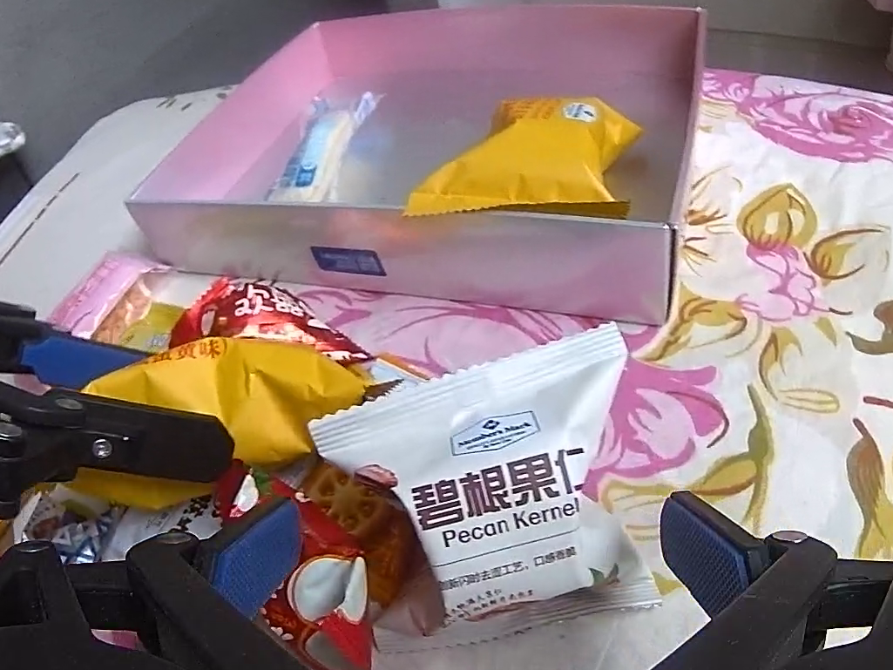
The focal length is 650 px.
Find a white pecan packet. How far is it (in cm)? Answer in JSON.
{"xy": [508, 477], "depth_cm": 14.0}
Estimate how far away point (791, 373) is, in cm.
20.6
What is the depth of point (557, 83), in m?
0.355
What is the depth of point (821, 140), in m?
0.288
